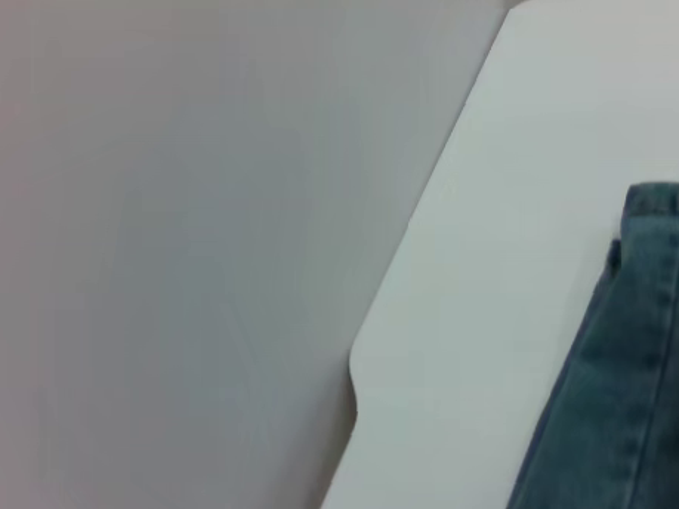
Please report the distance between the lens and pixel (647, 160). -> 56.2 centimetres
Am I right that pixel (355, 179) is closer to the camera than pixel (444, 138), or not? -> Yep
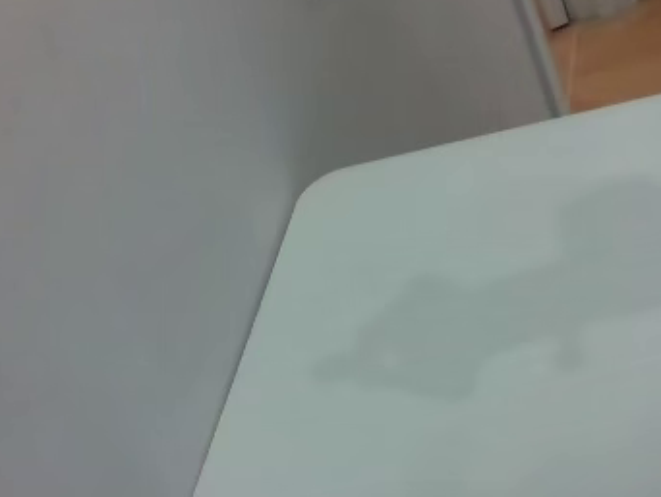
Please report the distance between the lens and the white table at (571, 391). -> 51.3 centimetres
Am I right that pixel (2, 465) is closer to the camera than pixel (495, 161), or not? -> Yep
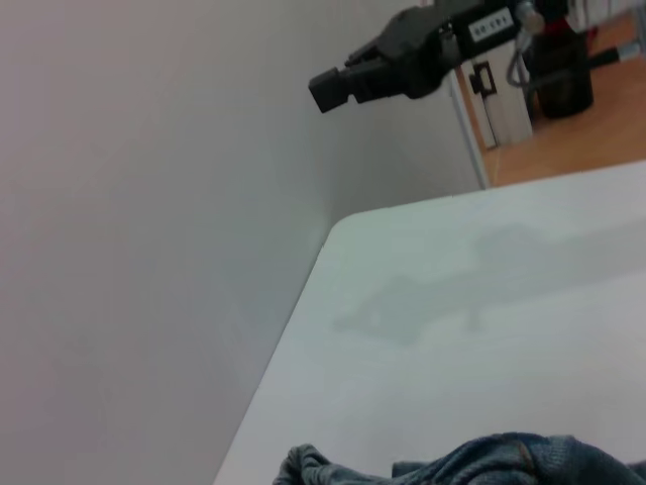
Please report the distance between the lens and pixel (383, 315). -> 53.5 centimetres
Am I right that pixel (214, 373) is closer to the camera than pixel (294, 266), or not? -> Yep
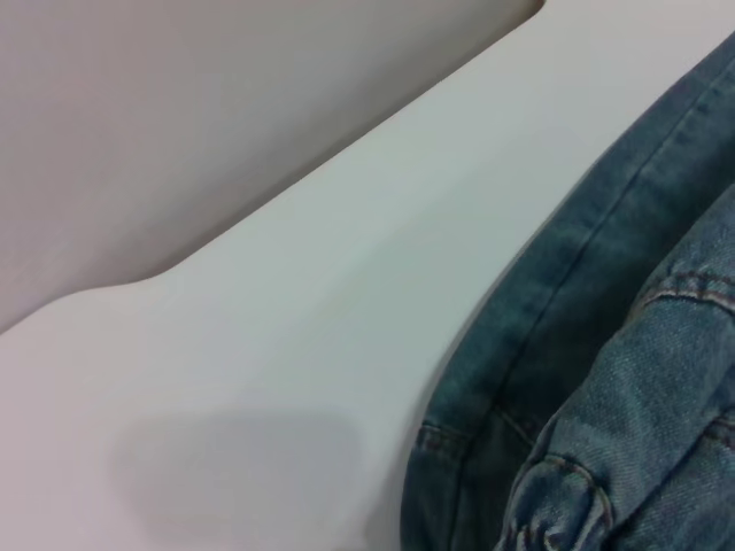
Please report the distance between the lens and pixel (577, 55). -> 44.3 centimetres
Am I right that pixel (494, 436) is closer to the camera than pixel (203, 169), or not? -> Yep
